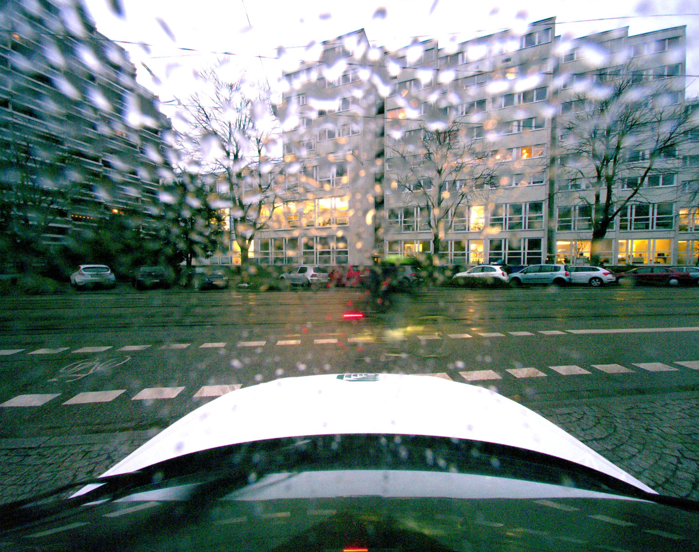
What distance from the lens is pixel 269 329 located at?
19.8ft

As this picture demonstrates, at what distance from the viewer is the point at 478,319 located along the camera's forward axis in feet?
22.8

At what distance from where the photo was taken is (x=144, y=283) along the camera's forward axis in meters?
15.1

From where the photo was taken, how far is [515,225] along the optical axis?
31467mm

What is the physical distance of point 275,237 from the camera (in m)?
27.9

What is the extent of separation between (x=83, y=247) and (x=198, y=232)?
9.67 meters

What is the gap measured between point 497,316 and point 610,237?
3148 centimetres

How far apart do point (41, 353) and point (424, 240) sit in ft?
94.0

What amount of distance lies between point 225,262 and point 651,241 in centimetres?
4708

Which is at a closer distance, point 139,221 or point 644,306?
point 644,306

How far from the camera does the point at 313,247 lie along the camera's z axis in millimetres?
29101

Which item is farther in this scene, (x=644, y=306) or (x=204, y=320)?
(x=644, y=306)

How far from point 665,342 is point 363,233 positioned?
958 inches

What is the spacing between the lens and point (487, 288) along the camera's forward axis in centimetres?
1614

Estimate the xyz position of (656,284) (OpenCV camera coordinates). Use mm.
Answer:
(20670, 688, 17899)

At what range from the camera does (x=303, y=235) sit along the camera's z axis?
87.3ft

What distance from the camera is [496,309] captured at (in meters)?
8.44

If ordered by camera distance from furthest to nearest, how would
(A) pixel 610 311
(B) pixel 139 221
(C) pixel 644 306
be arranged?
(B) pixel 139 221, (C) pixel 644 306, (A) pixel 610 311

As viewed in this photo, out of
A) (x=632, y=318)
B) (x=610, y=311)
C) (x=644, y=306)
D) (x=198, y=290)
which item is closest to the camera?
(x=632, y=318)

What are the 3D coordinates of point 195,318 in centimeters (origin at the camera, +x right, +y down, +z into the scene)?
(-429, 119, 704)

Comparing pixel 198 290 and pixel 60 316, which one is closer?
pixel 60 316

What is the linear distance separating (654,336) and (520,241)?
1177 inches

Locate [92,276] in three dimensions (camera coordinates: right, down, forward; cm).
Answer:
(-1528, 15, 1526)
